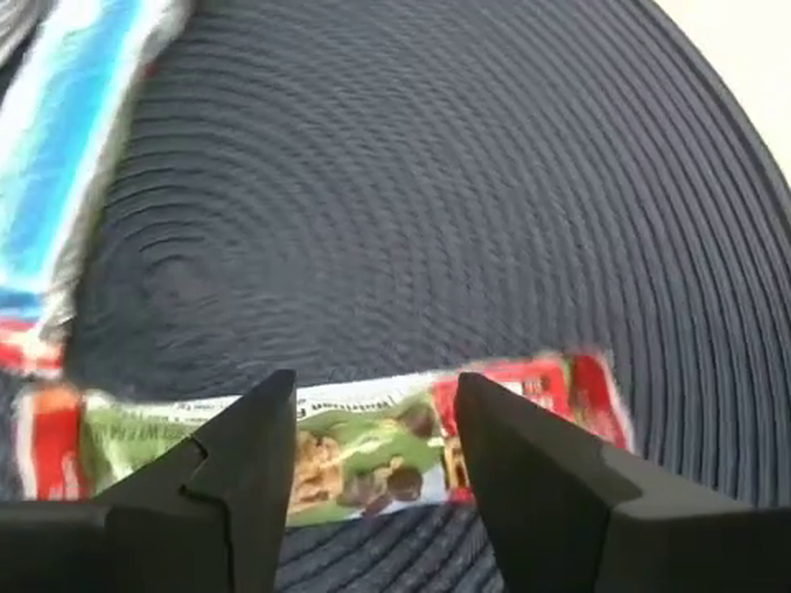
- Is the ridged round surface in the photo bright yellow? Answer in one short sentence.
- No, it is dark grey.
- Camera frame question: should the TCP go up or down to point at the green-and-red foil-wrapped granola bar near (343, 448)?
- Should be down.
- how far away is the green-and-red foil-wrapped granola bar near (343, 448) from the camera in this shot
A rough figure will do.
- Its depth is about 11 cm.
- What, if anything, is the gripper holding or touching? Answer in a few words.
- Nothing clearly held; jaws over a green-and-red wrapper
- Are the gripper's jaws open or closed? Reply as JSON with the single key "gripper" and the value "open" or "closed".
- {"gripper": "open"}
